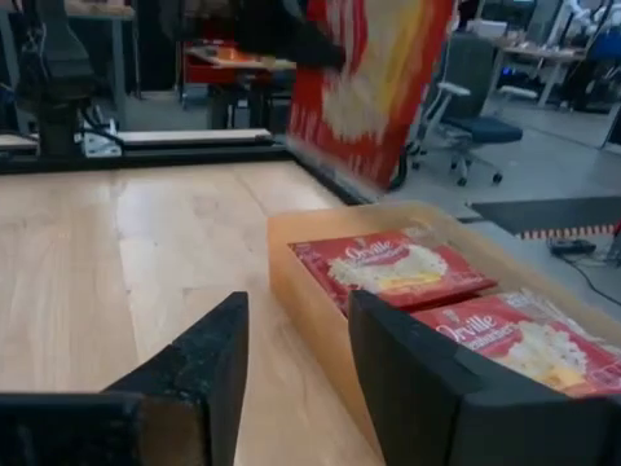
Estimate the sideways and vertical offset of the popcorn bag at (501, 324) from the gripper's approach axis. Right: 162 mm, down: 106 mm.
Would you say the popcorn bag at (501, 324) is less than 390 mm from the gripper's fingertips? Yes.
